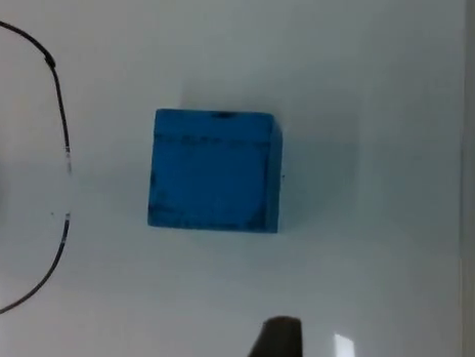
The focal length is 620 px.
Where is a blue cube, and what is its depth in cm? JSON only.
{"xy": [217, 160], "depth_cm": 26.0}
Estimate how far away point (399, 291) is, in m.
0.298
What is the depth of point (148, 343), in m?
0.303
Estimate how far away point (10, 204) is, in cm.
31.6
